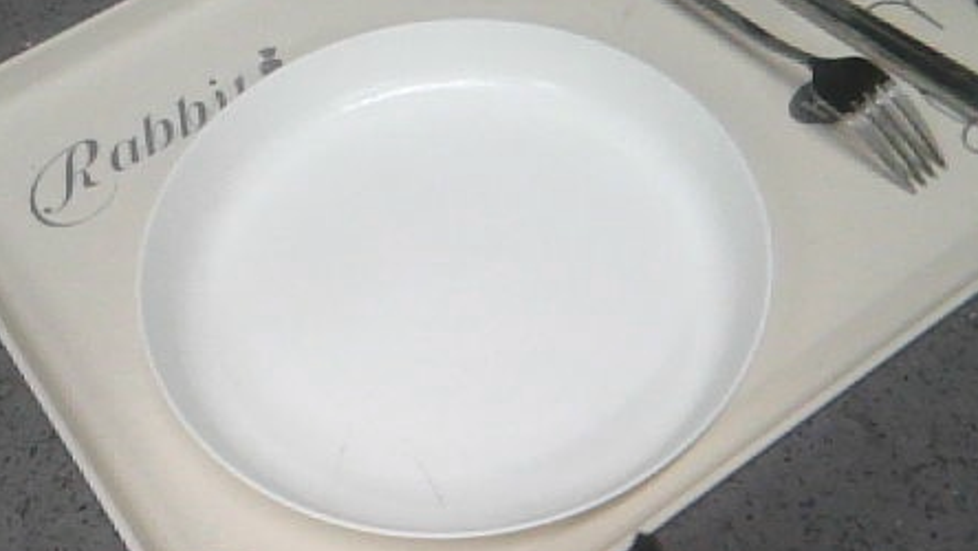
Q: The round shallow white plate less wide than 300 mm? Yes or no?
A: Yes
